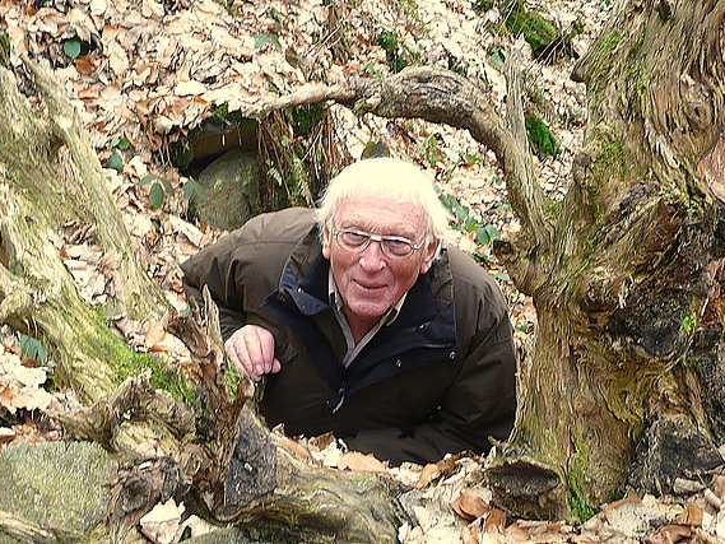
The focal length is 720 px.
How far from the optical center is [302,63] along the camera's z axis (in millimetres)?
6401

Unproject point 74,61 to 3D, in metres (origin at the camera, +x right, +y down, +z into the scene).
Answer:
(-2.25, -1.64, 5.63)

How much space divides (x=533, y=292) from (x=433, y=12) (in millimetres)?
7402

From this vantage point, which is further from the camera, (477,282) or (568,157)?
(568,157)

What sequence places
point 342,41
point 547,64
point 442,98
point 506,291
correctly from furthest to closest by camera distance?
point 547,64, point 342,41, point 506,291, point 442,98

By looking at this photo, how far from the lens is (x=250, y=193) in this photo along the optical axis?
5.85 m

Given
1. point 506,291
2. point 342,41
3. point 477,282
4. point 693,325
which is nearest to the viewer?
point 693,325

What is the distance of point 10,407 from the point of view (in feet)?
11.7

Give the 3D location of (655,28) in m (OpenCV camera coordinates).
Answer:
(0.82, -0.68, 2.01)

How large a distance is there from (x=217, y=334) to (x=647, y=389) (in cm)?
132

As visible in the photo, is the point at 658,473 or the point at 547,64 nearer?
the point at 658,473

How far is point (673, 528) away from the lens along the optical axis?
1907mm

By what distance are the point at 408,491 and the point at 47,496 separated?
1423 millimetres

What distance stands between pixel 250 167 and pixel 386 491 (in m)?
4.08

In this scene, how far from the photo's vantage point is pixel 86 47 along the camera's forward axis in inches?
226

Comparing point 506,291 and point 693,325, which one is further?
point 506,291

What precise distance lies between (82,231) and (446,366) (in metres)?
1.73

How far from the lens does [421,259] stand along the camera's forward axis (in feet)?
10.1

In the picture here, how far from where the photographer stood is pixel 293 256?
3.36 meters

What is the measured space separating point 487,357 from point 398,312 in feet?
1.67

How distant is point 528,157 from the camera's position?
7.78 feet

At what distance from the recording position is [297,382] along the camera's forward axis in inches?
140

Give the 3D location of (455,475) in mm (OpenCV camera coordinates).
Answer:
(323, 707, 2487)
